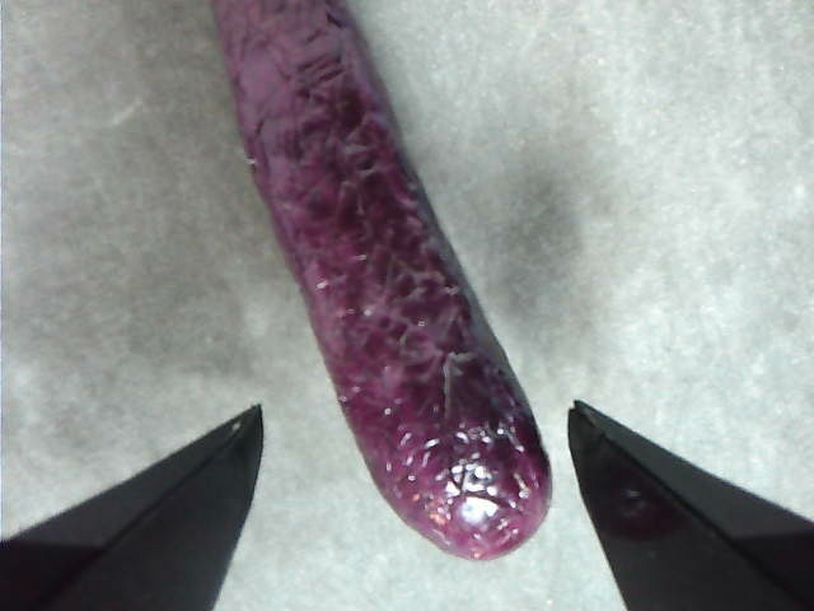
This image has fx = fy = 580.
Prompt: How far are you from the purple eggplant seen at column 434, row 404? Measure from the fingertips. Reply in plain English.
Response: The purple eggplant seen at column 434, row 404 is located 1.2 centimetres from the end effector's fingertips.

